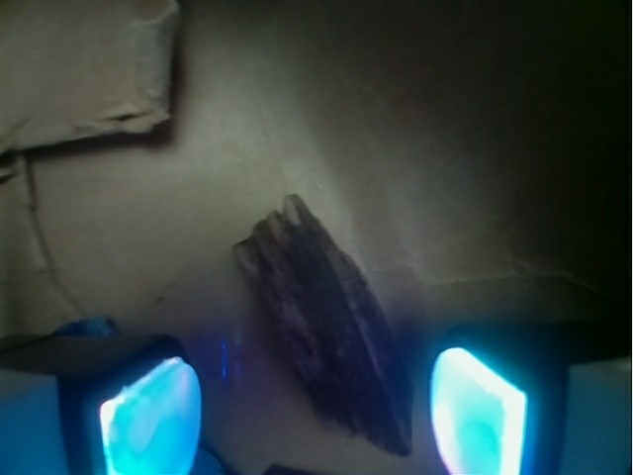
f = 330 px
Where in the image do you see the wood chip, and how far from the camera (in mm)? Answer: [331, 340], 80 mm
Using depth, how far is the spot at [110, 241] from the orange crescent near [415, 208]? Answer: I can't see the orange crescent here.
